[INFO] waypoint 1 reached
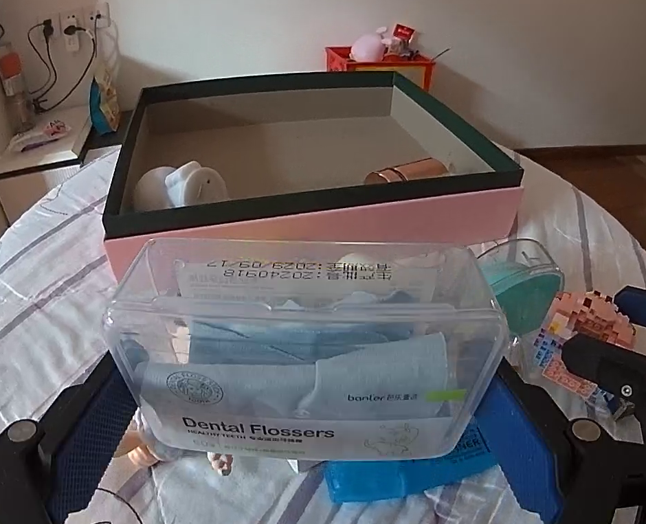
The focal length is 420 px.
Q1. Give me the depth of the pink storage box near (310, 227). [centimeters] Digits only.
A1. 24.9

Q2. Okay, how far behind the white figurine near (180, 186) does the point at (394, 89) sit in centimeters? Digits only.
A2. 20.2

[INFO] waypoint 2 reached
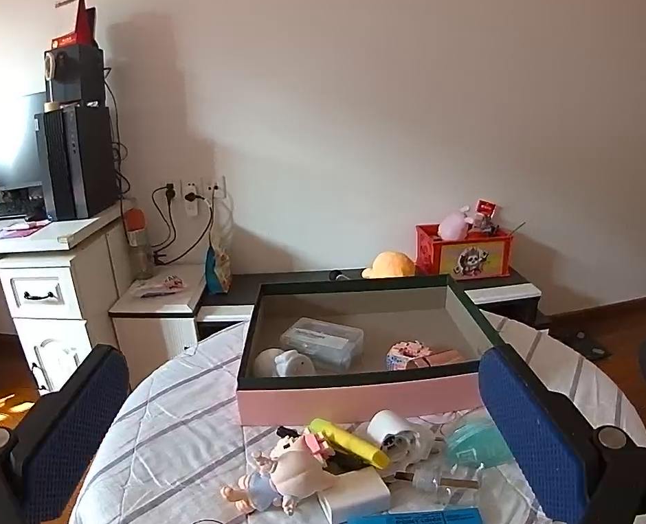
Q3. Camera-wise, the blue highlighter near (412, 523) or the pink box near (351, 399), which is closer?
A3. blue highlighter

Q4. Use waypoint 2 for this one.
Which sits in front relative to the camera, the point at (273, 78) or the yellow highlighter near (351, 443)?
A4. yellow highlighter near (351, 443)

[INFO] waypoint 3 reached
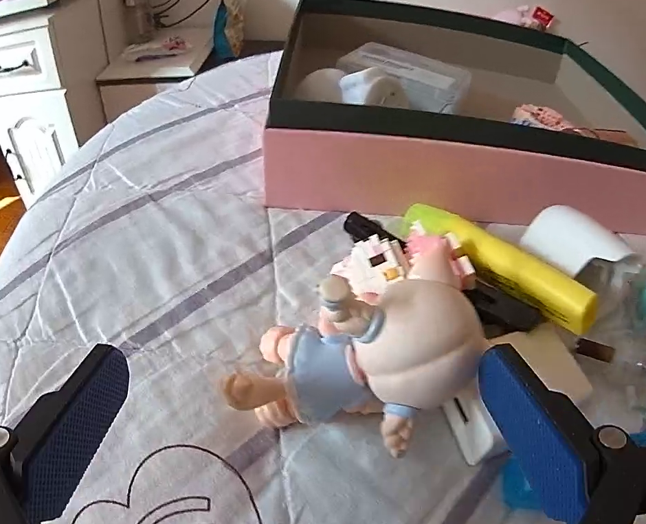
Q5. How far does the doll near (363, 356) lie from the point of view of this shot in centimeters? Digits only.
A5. 11.6

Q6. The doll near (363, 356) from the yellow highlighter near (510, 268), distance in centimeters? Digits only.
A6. 7.2

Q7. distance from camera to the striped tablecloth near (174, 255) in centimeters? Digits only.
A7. 18.1

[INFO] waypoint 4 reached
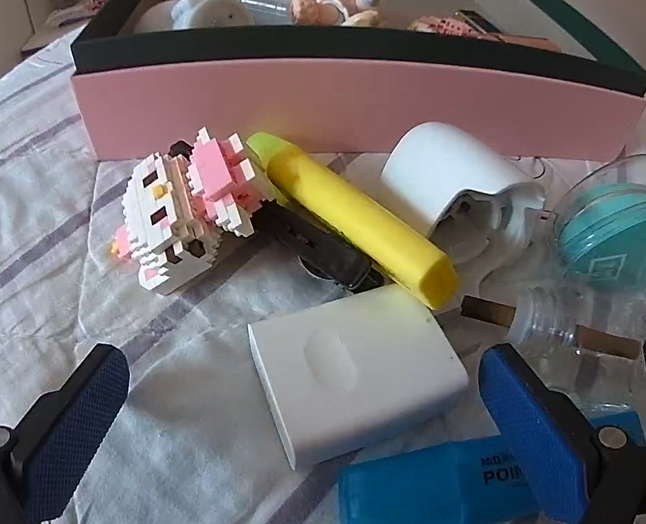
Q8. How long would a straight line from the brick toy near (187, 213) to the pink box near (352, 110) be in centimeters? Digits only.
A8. 8.3

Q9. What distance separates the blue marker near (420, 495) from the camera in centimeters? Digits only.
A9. 9.0

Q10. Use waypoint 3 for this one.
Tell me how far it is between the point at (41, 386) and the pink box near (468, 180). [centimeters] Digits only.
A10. 21.0

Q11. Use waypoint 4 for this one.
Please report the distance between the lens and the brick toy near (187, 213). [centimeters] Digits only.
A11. 12.2

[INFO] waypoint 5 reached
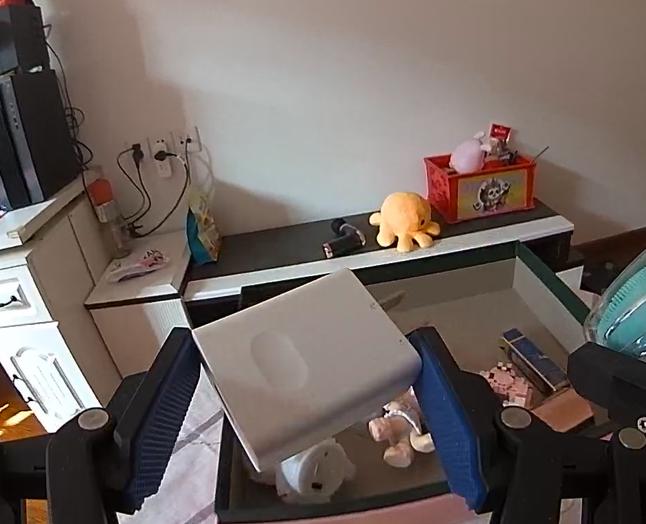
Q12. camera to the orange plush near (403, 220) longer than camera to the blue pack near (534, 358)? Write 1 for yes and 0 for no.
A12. 1

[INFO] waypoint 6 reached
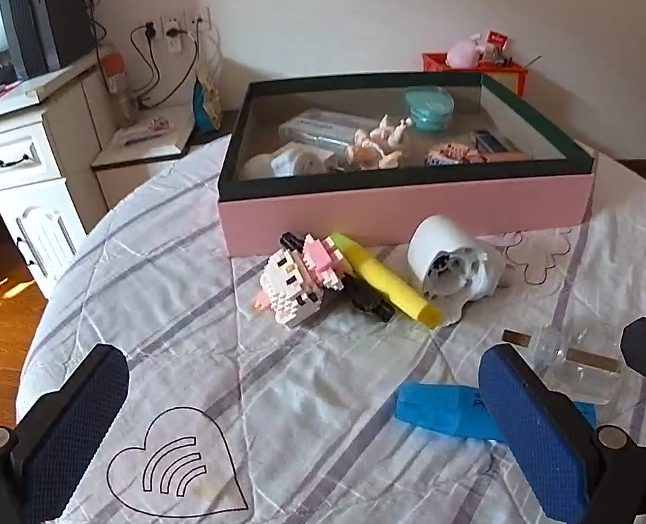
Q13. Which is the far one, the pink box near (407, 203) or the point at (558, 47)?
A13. point at (558, 47)

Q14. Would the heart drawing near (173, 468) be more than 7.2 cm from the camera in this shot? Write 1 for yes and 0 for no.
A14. 1

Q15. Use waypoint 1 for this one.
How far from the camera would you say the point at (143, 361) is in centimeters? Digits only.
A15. 8.9

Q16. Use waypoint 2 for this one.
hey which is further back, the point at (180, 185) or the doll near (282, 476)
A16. point at (180, 185)

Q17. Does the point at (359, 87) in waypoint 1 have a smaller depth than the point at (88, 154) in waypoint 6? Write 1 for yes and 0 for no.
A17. 1

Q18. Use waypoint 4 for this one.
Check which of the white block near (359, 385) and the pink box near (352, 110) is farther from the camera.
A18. pink box

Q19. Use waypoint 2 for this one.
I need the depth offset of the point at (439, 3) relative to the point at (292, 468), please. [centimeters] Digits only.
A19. 109.9

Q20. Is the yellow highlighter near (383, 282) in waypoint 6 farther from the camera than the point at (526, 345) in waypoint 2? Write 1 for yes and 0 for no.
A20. 0

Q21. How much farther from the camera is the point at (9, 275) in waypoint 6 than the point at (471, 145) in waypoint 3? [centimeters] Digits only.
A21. 120.7

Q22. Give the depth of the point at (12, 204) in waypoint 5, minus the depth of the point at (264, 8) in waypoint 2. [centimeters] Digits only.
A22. -39.9

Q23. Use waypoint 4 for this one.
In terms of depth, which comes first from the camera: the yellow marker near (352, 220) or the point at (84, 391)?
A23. point at (84, 391)

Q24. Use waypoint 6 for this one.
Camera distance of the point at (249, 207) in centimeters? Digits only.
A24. 27.4

